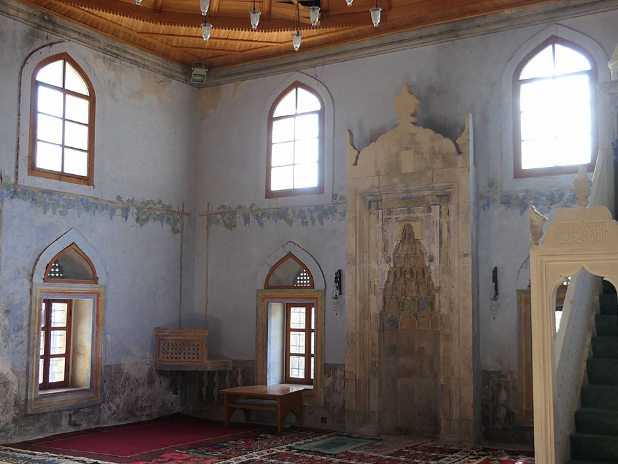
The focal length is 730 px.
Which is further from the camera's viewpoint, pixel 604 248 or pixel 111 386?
pixel 111 386

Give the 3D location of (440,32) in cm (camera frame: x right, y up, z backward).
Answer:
(164, 248, -908)

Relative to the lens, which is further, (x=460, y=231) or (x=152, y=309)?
(x=152, y=309)

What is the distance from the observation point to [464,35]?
29.3 ft

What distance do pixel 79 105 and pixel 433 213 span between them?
465 centimetres

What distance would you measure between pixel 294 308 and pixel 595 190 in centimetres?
483

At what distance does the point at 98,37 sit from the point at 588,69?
6.08 metres

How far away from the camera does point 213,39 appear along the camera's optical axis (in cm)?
989

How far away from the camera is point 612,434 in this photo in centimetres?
519

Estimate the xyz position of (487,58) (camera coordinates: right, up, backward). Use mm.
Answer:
(2148, 2079, -8745)

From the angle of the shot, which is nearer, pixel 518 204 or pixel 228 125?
pixel 518 204

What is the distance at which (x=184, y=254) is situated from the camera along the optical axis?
1068cm

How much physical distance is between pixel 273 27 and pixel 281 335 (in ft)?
13.5

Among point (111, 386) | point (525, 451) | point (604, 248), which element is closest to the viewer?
point (604, 248)

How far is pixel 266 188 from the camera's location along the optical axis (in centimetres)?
1030

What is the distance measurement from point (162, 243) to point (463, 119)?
4.47 meters

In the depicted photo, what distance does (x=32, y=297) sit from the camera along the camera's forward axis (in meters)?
8.52

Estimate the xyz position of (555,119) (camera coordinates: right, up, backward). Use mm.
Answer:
(2808, 1276, -8274)

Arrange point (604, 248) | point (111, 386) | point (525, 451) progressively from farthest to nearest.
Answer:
point (111, 386)
point (525, 451)
point (604, 248)

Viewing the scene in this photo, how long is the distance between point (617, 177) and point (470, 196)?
171cm

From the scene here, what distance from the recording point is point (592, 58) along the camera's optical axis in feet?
26.5

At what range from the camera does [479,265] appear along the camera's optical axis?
27.9ft

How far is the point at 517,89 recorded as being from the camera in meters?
8.54
